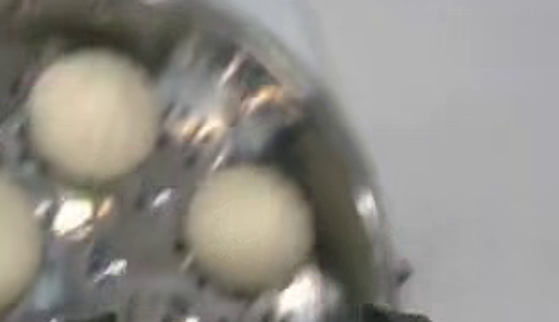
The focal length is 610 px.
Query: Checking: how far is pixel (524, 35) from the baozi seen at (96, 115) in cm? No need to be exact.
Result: 53
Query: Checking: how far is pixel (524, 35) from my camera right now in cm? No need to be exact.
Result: 68
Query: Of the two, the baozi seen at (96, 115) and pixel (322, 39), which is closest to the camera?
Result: baozi seen at (96, 115)
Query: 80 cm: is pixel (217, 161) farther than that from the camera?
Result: no
